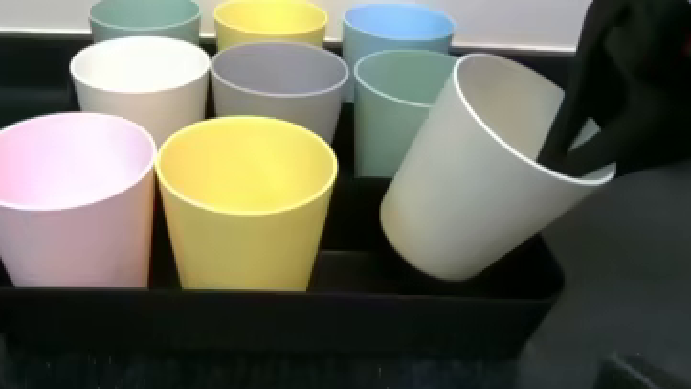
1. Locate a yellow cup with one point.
column 247, row 198
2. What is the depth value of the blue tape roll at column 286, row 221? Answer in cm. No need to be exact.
not found
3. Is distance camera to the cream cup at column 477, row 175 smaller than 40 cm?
yes
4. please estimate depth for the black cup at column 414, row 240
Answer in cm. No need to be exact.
not in frame
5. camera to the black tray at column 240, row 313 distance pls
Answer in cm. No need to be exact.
approx. 26 cm
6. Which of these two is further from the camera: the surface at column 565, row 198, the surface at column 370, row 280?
the surface at column 370, row 280
